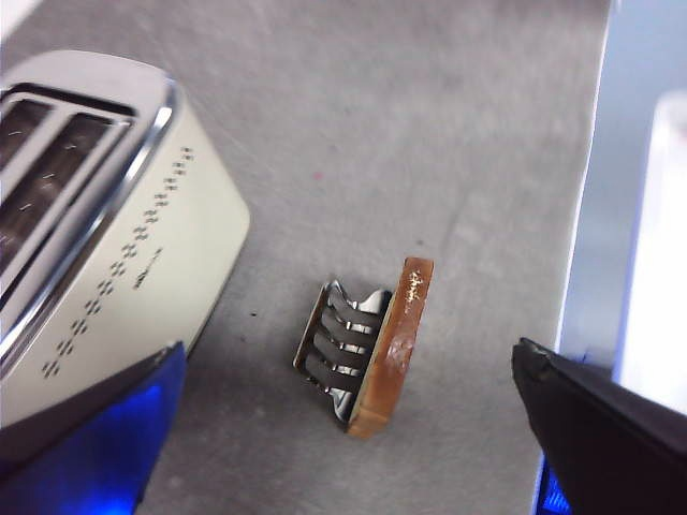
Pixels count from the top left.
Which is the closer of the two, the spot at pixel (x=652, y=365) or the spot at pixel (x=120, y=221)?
The spot at pixel (x=120, y=221)

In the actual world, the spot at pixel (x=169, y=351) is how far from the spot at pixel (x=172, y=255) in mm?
248 mm

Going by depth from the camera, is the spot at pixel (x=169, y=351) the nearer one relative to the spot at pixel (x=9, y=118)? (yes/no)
Yes

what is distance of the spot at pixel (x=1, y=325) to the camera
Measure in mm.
263 mm

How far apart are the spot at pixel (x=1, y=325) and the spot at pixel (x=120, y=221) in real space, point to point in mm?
84 mm

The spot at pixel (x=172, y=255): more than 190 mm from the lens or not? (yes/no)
Yes

